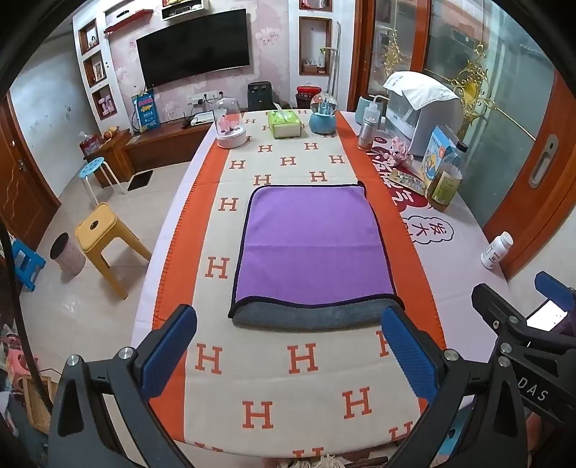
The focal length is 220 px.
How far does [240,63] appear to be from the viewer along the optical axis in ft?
4.990

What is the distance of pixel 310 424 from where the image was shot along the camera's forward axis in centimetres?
24.5

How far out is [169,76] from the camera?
1474mm

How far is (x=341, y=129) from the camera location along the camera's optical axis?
771 millimetres

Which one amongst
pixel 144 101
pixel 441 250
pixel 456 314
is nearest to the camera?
pixel 456 314

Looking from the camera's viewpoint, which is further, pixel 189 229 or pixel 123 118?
pixel 123 118

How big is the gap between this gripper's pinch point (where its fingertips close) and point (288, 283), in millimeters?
260

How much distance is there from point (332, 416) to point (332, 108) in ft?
2.797

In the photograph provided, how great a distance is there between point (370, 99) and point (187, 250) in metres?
0.846

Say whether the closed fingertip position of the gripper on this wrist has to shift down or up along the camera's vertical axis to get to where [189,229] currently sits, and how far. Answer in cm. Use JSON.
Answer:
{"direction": "up", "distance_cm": 6.6}

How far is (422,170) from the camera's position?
597 mm

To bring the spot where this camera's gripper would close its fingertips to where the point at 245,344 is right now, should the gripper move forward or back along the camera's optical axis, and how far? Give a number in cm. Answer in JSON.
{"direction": "forward", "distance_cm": 19.5}

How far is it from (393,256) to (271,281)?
0.826 ft

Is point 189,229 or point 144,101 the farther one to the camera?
point 144,101

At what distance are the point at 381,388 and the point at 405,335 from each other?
28.3cm

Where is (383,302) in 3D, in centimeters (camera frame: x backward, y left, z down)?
(-33.6, -16.2, 9.9)

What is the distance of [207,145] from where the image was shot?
71.1 cm

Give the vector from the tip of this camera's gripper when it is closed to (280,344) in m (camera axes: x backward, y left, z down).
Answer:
(-0.196, 0.010, 0.125)

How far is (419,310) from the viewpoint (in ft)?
1.141

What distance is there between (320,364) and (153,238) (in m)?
1.546

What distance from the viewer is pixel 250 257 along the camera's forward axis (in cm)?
42.1

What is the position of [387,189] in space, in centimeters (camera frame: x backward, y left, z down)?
(-55.2, -27.7, -15.0)

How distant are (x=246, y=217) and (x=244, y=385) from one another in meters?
0.340

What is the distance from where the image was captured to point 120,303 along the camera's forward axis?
1113mm

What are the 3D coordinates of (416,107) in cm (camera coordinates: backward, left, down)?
(-49.9, -39.8, -42.0)

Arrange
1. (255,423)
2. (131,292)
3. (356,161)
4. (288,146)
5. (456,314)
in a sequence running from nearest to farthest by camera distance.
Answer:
(255,423) < (456,314) < (356,161) < (288,146) < (131,292)

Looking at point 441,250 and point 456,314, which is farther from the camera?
point 441,250
